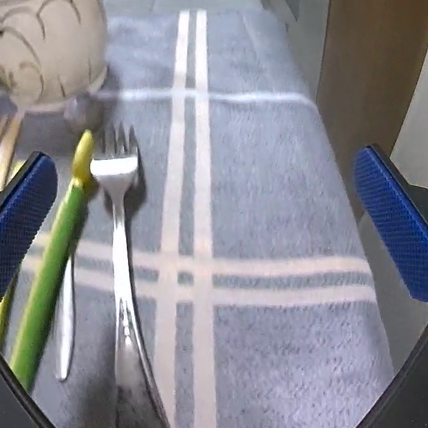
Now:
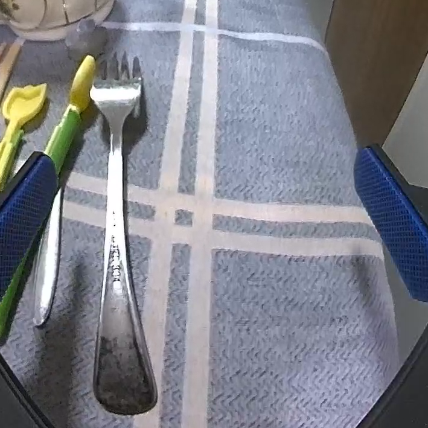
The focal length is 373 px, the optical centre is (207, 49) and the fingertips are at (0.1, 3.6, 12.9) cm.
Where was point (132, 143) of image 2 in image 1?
[133, 212]
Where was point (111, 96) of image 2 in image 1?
[111, 171]
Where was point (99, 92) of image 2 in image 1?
[99, 166]
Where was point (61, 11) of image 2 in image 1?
[58, 86]
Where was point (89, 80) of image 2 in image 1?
[88, 155]
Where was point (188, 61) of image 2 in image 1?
[181, 127]
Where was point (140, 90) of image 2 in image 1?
[137, 162]
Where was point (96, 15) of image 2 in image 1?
[91, 86]
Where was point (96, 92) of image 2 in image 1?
[96, 166]
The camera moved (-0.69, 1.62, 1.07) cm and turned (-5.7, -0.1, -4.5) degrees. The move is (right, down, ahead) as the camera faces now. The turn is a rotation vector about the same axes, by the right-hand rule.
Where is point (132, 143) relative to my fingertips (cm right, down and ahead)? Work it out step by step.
In image 1: (133, 212)
Lens distortion: too large to triangulate
Depth by eye ≈ 16.5 cm
Right of the camera ≈ -3.4 cm
Down from the camera ≈ 4.3 cm
From the fingertips = (right, down, depth) - fingertips = (-3.4, 4.3, 16.5) - (0.1, 3.6, 12.9) = (-3.5, 0.7, 3.6) cm
Between the fingers? no
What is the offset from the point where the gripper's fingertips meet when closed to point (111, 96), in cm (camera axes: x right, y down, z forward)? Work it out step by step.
In image 1: (111, 171)
Lens distortion: too large to triangulate
Depth by eye ≈ 17.1 cm
Right of the camera = (x - centre x) × depth / focal length = (111 - 207) × 17.1 / 373 = -4.4 cm
Down from the camera = (y - centre y) × depth / focal length = (96 - 49) × 17.1 / 373 = 2.2 cm
From the fingertips = (right, down, depth) - fingertips = (-4.4, 2.2, 17.1) - (0.1, 3.6, 12.9) = (-4.5, -1.4, 4.2) cm
Between the fingers? no
